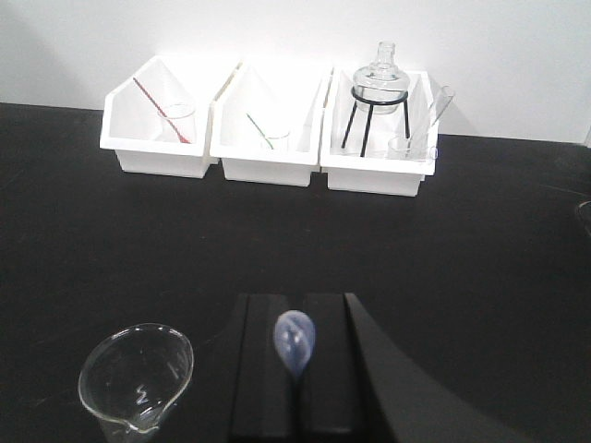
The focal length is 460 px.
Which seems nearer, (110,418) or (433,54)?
(110,418)

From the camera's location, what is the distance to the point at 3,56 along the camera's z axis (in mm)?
836

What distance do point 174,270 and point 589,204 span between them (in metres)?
0.57

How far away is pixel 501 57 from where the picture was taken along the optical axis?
72.8 centimetres

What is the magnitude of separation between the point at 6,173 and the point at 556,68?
864mm

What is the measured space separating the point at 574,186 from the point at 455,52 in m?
0.28

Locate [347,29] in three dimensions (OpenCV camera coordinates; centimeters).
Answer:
(8.3, -28.6, 73.1)

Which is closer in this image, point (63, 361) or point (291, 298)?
point (63, 361)

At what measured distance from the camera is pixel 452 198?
0.66 m

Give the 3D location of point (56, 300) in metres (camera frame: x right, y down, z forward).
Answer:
(-0.253, 0.099, 0.485)

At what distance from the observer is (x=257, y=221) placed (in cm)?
60.1

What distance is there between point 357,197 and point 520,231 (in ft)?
0.71

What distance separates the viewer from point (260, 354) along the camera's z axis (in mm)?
92

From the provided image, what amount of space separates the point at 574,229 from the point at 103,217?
62.0cm

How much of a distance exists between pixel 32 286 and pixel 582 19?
821 millimetres

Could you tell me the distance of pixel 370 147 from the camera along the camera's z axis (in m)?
0.69

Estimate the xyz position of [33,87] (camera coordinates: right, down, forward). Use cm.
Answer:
(-49.6, -22.8, 86.7)

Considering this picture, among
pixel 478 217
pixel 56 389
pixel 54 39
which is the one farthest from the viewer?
pixel 54 39

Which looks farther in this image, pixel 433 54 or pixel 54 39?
pixel 54 39

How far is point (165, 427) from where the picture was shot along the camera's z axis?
71 millimetres

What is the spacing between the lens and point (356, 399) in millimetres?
84

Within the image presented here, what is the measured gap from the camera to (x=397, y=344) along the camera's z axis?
1.472 feet

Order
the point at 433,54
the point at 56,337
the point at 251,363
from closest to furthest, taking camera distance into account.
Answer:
the point at 251,363
the point at 56,337
the point at 433,54
